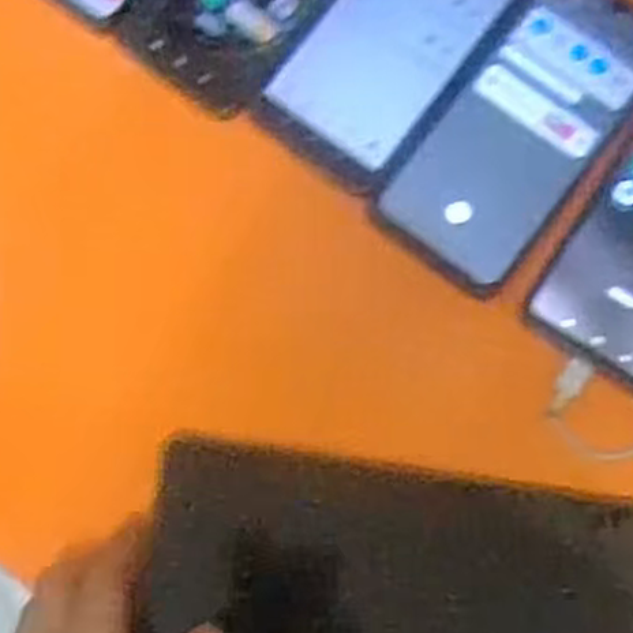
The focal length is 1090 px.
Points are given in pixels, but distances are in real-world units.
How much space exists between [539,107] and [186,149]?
17.5 cm

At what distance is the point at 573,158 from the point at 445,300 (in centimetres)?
9.4

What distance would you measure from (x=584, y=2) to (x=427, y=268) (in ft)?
0.509

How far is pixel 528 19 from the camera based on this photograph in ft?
1.807

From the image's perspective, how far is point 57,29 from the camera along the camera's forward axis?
0.538 m

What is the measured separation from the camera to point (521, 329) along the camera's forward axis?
534 millimetres

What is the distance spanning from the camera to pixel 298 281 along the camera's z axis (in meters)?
0.534

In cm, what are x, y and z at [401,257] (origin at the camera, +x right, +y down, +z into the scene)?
(4.1, -2.9, 53.5)

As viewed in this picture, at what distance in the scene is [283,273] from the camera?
0.534m

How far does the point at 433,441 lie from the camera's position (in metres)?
0.529

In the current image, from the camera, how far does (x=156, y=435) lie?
0.523m

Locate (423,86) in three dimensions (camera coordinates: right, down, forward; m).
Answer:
(0.052, -0.113, 0.540)

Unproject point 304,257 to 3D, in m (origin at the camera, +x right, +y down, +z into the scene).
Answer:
(-0.006, -0.029, 0.534)

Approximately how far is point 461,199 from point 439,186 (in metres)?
0.013

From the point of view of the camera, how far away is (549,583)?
20.35 inches

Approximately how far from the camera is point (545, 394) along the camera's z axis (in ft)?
1.740

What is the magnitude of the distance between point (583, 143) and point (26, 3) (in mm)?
285

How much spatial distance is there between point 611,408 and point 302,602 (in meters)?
0.174
